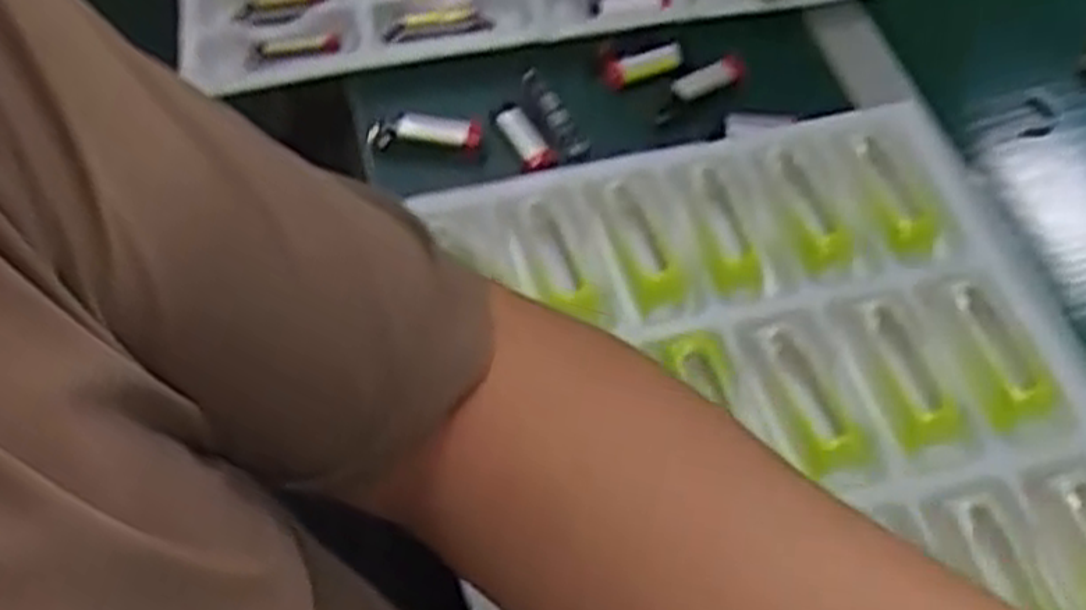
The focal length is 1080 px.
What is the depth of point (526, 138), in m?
0.650
